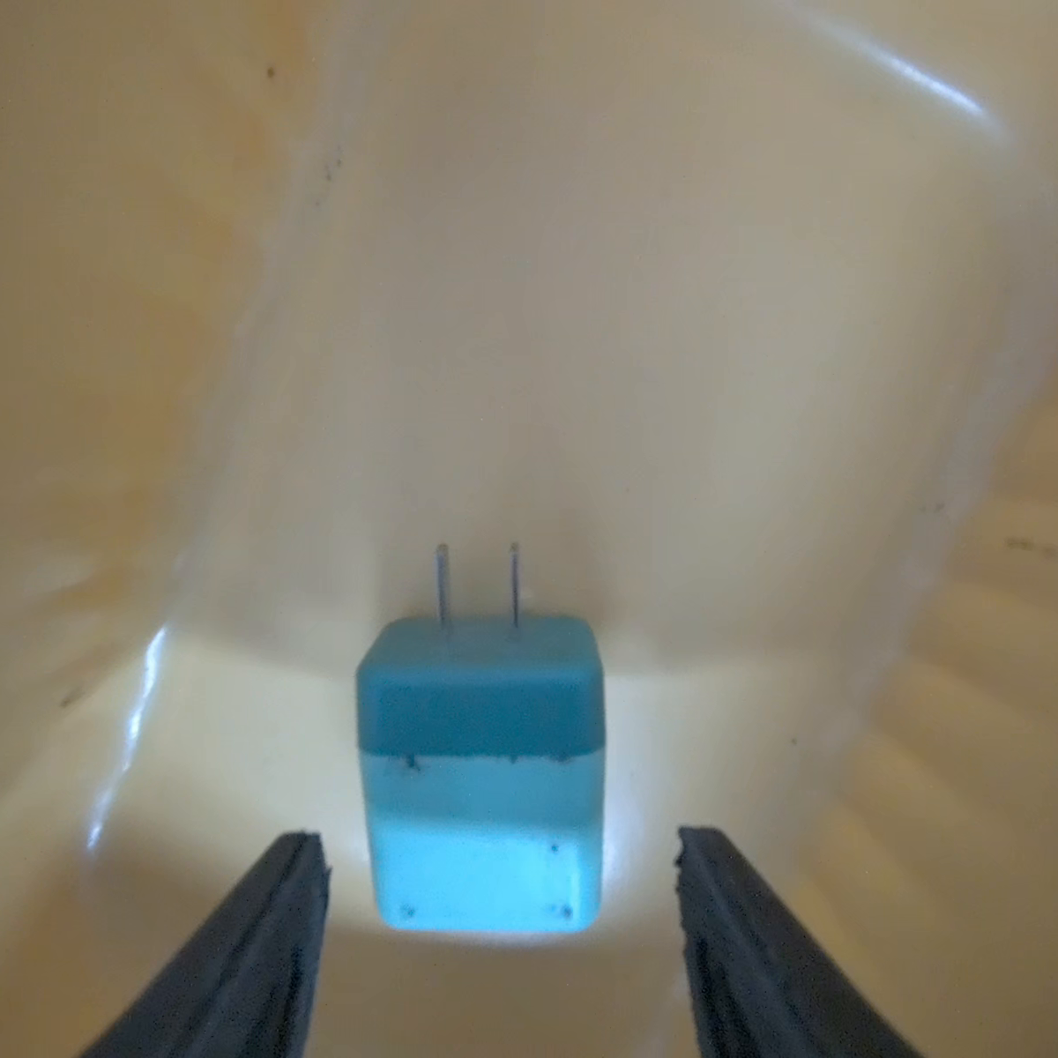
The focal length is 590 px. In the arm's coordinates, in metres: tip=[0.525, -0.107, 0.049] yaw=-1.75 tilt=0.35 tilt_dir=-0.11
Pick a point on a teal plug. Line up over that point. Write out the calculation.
Teal plug: at (482, 733)
Spot straight below the gripper: (499, 852)
Gap right in the picture ≈ -0.003 m
Gap up in the picture ≈ 0.020 m
Picture right, in the arm's axes = (cos(yaw), sin(yaw)) = (cos(-1.75), sin(-1.75)) = (-0.178, -0.984)
Picture up, in the arm's axes = (-sin(yaw), cos(yaw)) = (0.984, -0.178)
Move = gap right * picture right + gap up * picture up = -0.003 * (-0.178, -0.984) + 0.020 * (0.984, -0.178) = (0.020, -0.001) m
New position = tip + move = (0.525, -0.107) + (0.020, -0.001) = (0.545, -0.108) m
Distance to move = sqrt(0.020^2 + (-0.001)^2) = 0.02002 m
Already lined up (within 0.02 m)? 0.02002 >= 0.02, so no
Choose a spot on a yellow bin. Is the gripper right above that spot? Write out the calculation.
Yellow bin: at (570, 275)
Spot straight below the gripper: (499, 852)
Gap right in the picture ≈ 0.012 m
Gap up in the picture ≈ 0.091 m
Picture right, in the arm's axes = (cos(yaw), sin(yaw)) = (cos(-1.75), sin(-1.75)) = (-0.178, -0.984)
Picture up, in the arm's axes = (-sin(yaw), cos(yaw)) = (0.984, -0.178)
Move = gap right * picture right + gap up * picture up = 0.012 * (-0.178, -0.984) + 0.091 * (0.984, -0.178) = (0.087, -0.028) m
New position = tip + move = (0.525, -0.107) + (0.087, -0.028) = (0.612, -0.135) m
Distance to move = sqrt(0.087^2 + (-0.028)^2) = 0.091 m
Lined up (within 0.02 m)? 0.091 >= 0.02, so no
